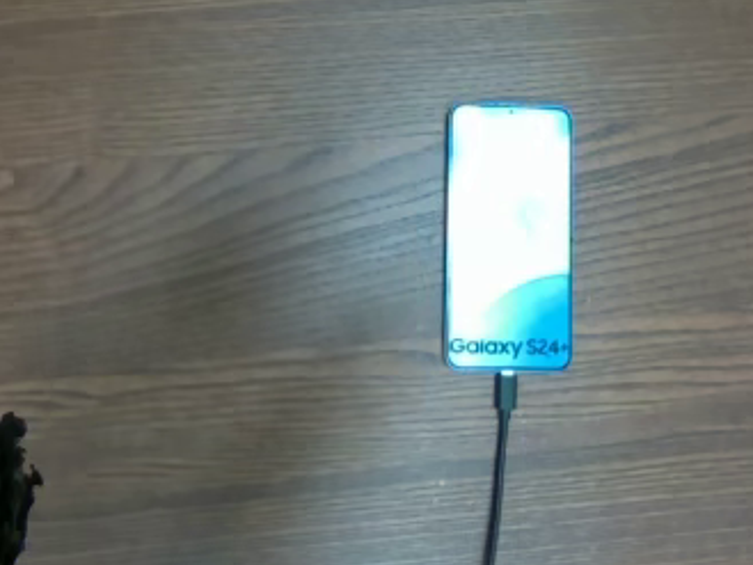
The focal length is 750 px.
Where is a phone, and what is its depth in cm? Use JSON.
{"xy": [509, 140], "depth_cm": 44.9}
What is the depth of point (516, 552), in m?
0.435
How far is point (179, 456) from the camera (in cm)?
42.7
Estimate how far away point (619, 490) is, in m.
0.442
